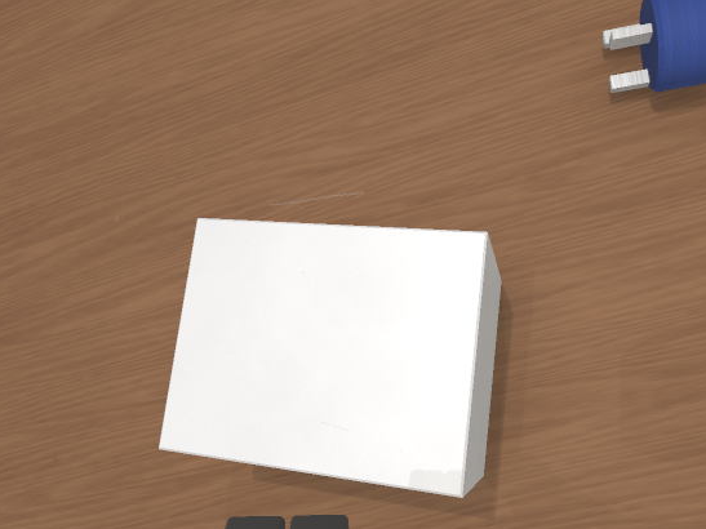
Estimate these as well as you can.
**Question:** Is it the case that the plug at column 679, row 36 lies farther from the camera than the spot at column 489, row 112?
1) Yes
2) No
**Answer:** 2) No

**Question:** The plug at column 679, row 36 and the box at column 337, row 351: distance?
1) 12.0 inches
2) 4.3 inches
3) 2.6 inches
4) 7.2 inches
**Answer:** 4) 7.2 inches

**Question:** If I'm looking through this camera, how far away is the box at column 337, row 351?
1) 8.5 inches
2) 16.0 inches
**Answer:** 1) 8.5 inches

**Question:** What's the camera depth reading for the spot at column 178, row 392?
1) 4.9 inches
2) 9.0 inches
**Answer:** 2) 9.0 inches

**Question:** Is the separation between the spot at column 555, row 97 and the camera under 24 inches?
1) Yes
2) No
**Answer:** 1) Yes

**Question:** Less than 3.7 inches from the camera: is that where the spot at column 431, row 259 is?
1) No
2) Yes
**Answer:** 1) No

